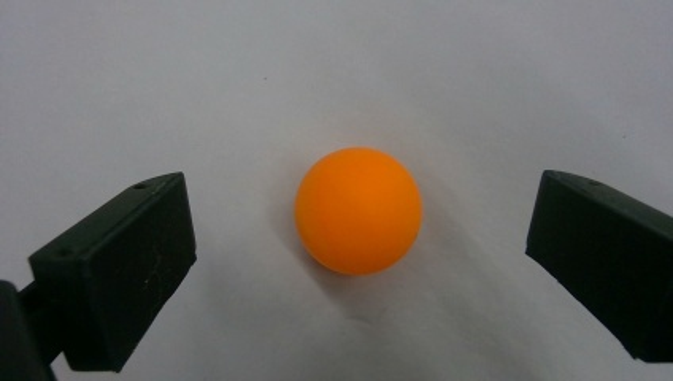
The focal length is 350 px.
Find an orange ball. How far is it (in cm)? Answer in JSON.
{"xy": [357, 210], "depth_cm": 9.7}
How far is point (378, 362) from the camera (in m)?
0.120
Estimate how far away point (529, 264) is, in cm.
12.7
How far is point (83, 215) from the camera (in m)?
0.131
